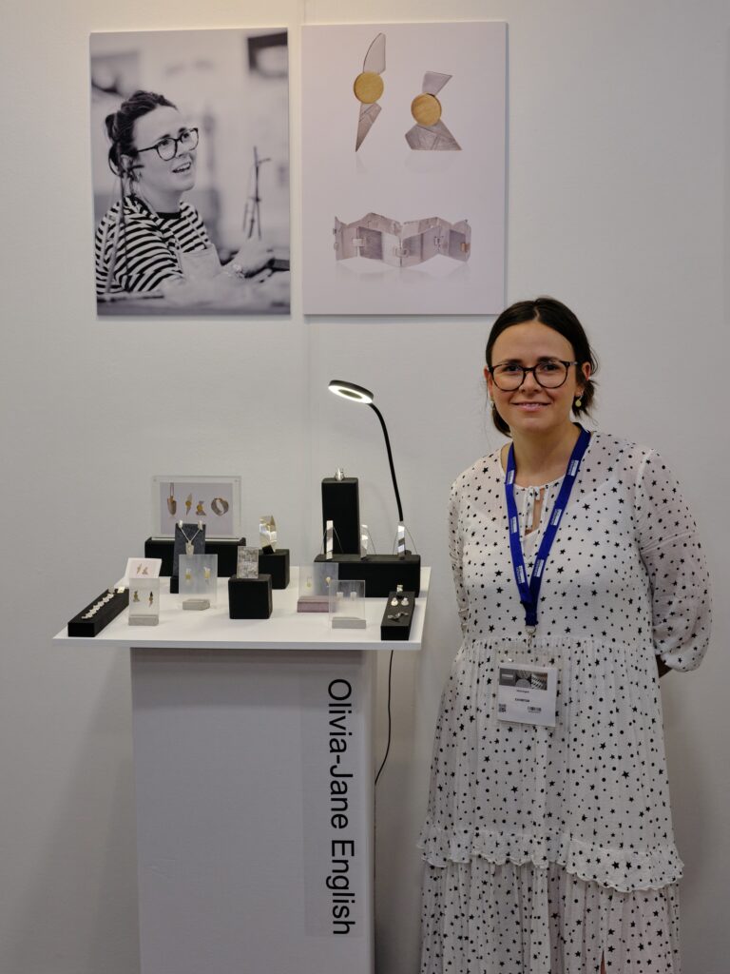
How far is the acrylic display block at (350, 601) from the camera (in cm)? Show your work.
Edges: (348, 580), (348, 629)
True size ≈ 10.6 cm
Size in pixels = 629 − 580 = 49 px
Focal length ≈ 1100 px
Depth = focal length × true size / size in pixels = 1100 × 10.6 / 49 = 238.0 cm
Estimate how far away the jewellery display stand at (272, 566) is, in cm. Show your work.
Edges: (277, 548), (277, 590)
True size ≈ 10.2 cm
Size in pixels = 590 − 548 = 42 px
Depth = focal length × true size / size in pixels = 1100 × 10.2 / 42 = 267.1 cm
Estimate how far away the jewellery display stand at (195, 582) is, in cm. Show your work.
Edges: (197, 554), (197, 611)
True size ≈ 13.3 cm
Size in pixels = 611 − 554 = 57 px
Depth = focal length × true size / size in pixels = 1100 × 13.3 / 57 = 256.7 cm
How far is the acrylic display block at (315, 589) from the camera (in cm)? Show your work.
Edges: (318, 561), (318, 613)
True size ≈ 12.0 cm
Size in pixels = 613 − 561 = 52 px
Depth = focal length × true size / size in pixels = 1100 × 12.0 / 52 = 253.8 cm
